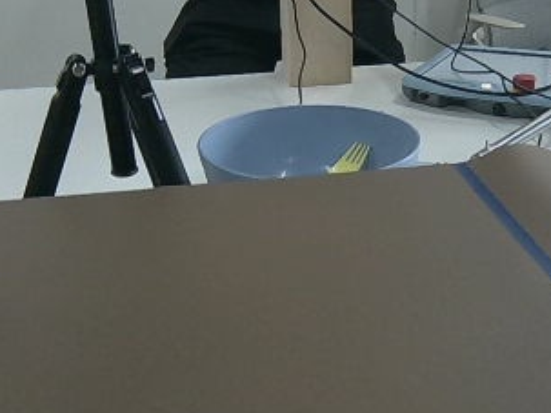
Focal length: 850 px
Now determine: the spot at <319, 39> or the spot at <508, 204>, which is farther from the camera? Use a full sentence. -> Comparing the spot at <508, 204> and the spot at <319, 39>, the more distant object is the spot at <319, 39>.
How far is the spot at <544, 335> from me, looking through this camera? Round it. Use a full sentence. -> The scene depth at the spot at <544, 335> is 44 centimetres.
For my depth test, please say which of the spot at <526, 179> and the spot at <402, 352> is the farther object. Use a full sentence. -> Of the spot at <526, 179> and the spot at <402, 352>, the camera is farther from the spot at <526, 179>.
The spot at <310, 335> is less than 40 centimetres from camera, true? Answer yes or no. -> no
Is the camera more than 65 centimetres away from the spot at <437, 382>? Answer yes or no. -> no
How far is the spot at <437, 382> to the spot at <508, 204>? Round it. Use a full sentence. -> The real-world distance between the spot at <437, 382> and the spot at <508, 204> is approximately 14 centimetres.
